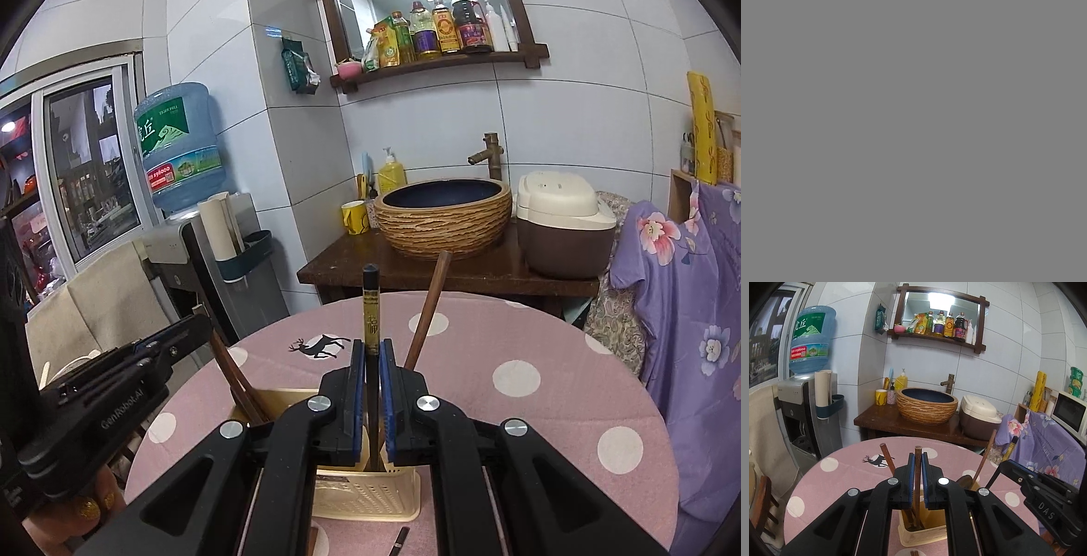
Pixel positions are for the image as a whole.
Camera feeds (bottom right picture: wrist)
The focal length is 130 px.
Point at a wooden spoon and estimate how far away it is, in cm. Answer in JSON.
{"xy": [983, 457], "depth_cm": 20.1}
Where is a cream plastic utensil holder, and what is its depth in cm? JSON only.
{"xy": [924, 532], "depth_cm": 12.0}
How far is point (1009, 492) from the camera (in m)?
0.329
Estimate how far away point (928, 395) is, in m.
0.925
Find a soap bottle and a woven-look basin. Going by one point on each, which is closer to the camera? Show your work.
Soap bottle: pixel (901, 381), depth ≈ 94.2 cm
Woven-look basin: pixel (926, 406), depth ≈ 63.3 cm
Comparison: 63.3 < 94.2
Closer to the camera: woven-look basin
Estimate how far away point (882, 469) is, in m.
0.392
